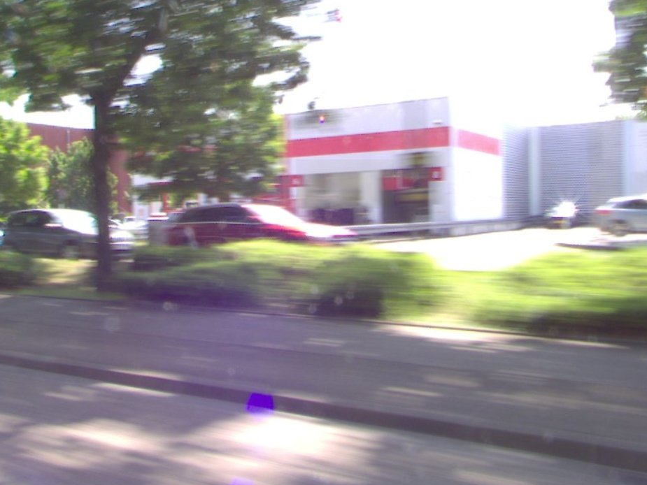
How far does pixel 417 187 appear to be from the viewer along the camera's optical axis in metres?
11.7

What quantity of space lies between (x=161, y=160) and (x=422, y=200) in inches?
677

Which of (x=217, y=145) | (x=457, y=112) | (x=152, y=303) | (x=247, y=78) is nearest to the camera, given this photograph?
(x=152, y=303)

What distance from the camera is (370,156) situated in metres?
38.2

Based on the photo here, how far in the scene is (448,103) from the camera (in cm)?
3590

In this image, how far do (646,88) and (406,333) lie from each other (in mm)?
16240

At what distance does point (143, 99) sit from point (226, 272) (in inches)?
155

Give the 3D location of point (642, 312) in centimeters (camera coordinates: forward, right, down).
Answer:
(721, 325, 69)

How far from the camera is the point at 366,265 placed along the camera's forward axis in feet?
33.0

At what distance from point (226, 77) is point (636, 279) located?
6.56 m

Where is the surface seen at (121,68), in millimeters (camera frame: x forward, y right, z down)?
(11863, -3564, -2937)

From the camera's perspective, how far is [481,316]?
8.23m

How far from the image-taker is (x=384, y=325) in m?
8.48

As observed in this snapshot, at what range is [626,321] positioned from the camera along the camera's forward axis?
727 centimetres

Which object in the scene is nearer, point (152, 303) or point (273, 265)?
point (152, 303)

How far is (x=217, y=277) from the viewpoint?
10242 millimetres

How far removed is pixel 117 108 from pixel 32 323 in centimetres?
490

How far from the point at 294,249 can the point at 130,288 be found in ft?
10.9

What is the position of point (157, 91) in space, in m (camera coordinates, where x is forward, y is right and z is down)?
(12.18, -3.01, -2.62)

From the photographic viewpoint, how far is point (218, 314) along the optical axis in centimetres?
956

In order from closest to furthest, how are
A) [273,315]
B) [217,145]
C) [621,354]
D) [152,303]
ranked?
[621,354]
[273,315]
[152,303]
[217,145]

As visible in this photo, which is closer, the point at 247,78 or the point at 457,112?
the point at 247,78

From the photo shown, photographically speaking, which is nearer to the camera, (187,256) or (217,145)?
(187,256)
